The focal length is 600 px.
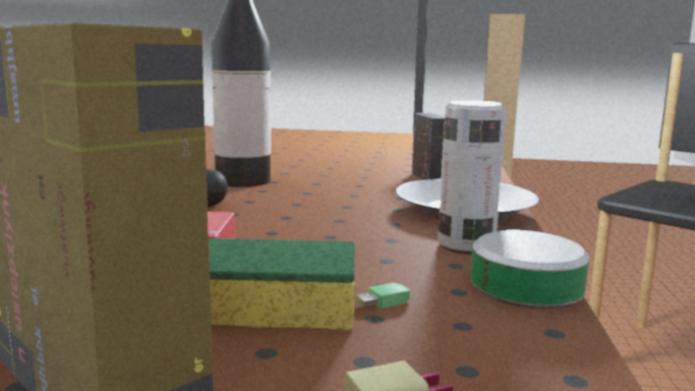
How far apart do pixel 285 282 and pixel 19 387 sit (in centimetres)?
15.5

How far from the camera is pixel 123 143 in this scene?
0.23 meters

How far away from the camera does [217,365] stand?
1.127 ft

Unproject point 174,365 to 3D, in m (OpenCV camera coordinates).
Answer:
(-0.076, 0.075, 0.266)

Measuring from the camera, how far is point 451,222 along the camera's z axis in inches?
21.28

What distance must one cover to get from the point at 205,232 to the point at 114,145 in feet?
0.19

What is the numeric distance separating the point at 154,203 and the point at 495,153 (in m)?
0.35

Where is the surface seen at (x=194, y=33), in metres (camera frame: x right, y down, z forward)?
(-0.062, -0.066, 0.244)

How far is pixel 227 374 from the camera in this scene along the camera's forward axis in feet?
1.10

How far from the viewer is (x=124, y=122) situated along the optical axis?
22.9 centimetres

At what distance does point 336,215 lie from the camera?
0.67m

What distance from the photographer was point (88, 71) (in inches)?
8.50

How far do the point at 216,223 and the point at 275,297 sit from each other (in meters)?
0.16

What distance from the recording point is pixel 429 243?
1.876 ft

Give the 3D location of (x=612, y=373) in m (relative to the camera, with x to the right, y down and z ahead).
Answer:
(0.151, 0.101, 0.345)

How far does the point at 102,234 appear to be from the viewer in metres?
0.23
